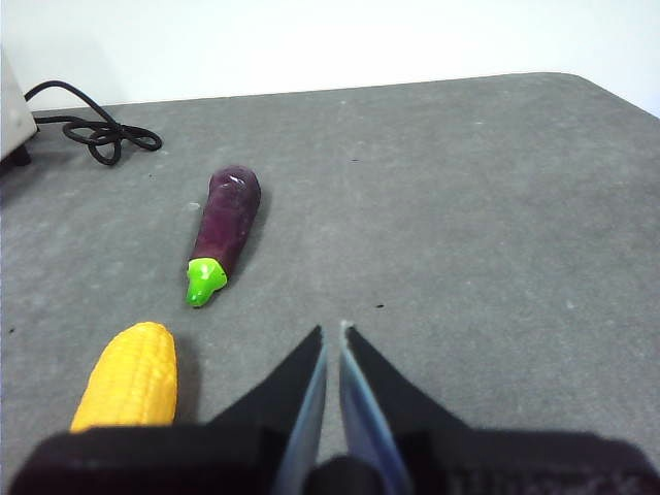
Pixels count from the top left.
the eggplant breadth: 1.4 inches.
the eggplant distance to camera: 15.0 inches.
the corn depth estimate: 8.6 inches.
